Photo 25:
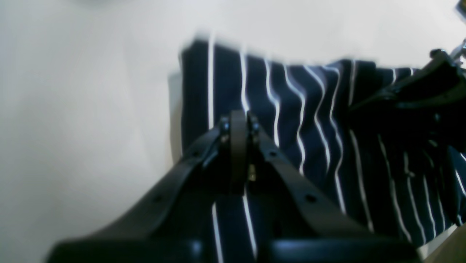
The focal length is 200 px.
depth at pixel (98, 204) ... 14.2 centimetres
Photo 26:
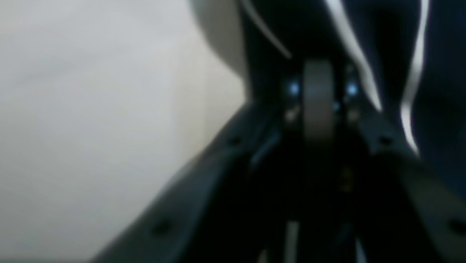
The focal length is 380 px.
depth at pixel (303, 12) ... 10.8 centimetres
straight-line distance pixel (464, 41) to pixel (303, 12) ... 6.4 centimetres
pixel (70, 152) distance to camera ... 12.0 centimetres
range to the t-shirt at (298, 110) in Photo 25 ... 18.2 centimetres
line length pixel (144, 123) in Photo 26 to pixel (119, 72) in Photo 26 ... 1.6 centimetres
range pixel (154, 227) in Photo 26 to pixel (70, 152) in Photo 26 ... 6.2 centimetres
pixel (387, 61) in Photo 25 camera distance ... 24.8 centimetres
